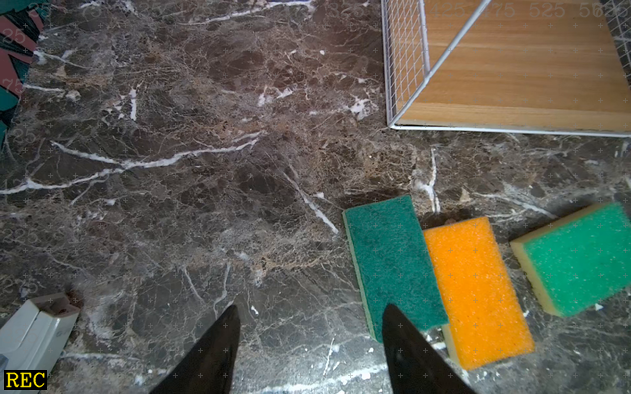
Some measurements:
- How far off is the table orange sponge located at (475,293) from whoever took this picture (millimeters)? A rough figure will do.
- 208 mm
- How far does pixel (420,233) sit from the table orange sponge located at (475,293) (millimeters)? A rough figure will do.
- 71 mm
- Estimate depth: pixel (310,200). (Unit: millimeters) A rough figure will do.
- 243 mm
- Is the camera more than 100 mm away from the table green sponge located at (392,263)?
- Yes
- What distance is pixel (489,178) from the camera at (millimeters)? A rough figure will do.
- 254 mm
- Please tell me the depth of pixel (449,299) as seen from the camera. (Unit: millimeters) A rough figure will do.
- 206 mm
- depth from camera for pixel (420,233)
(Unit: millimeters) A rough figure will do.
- 218 mm
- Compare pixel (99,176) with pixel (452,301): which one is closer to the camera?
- Pixel (452,301)
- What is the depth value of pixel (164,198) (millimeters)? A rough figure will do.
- 239 mm
